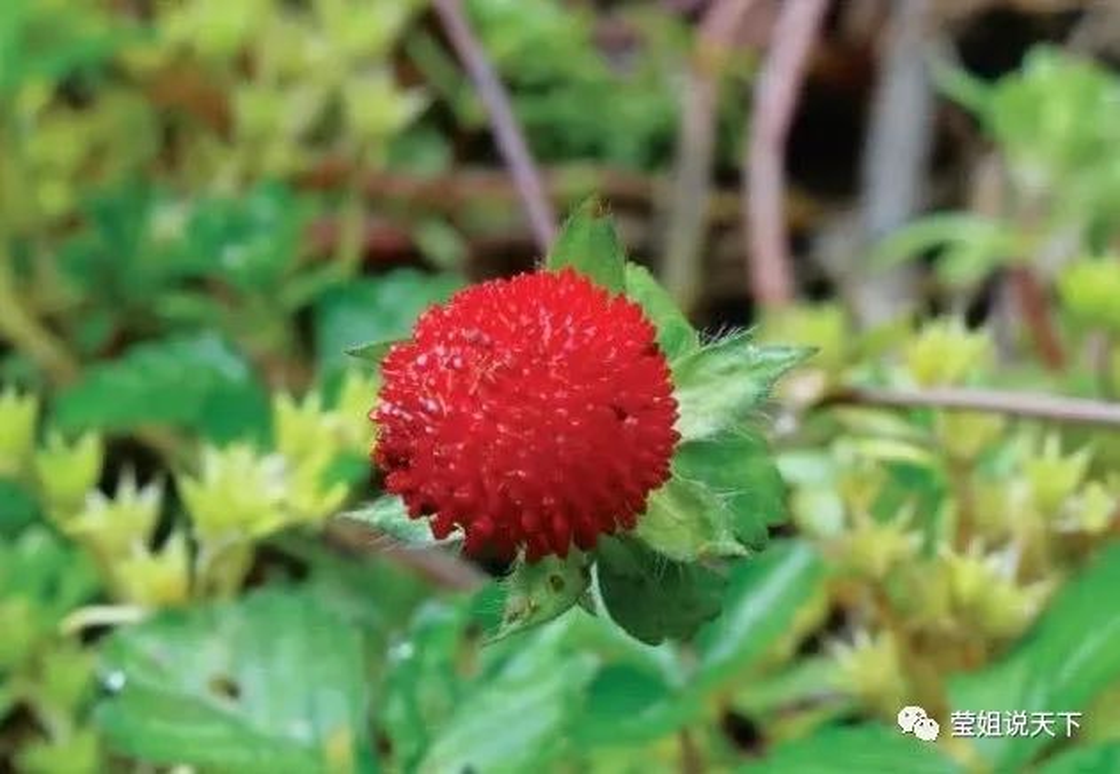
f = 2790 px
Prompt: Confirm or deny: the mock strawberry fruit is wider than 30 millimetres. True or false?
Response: false

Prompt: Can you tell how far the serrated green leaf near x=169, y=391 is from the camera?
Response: 156 millimetres

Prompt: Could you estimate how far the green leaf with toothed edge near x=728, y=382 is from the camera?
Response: 114 millimetres

